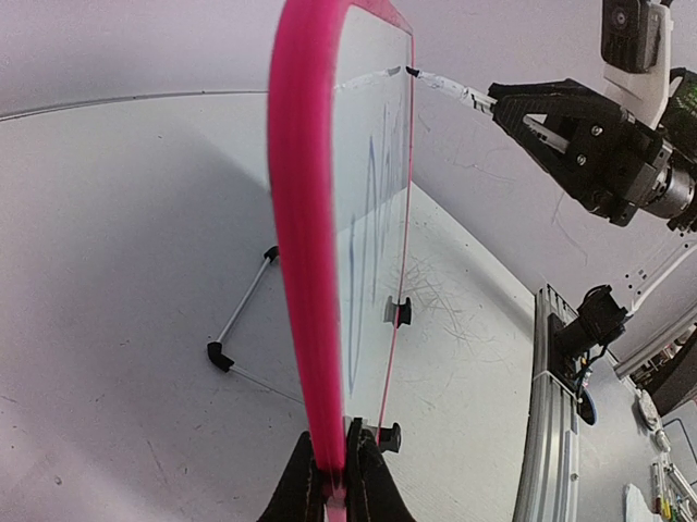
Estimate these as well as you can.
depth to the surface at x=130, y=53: 16 inches
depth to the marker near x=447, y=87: 7 inches
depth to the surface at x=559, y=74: 23 inches
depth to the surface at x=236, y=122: 22 inches
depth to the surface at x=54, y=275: 9 inches
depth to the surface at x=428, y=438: 13 inches
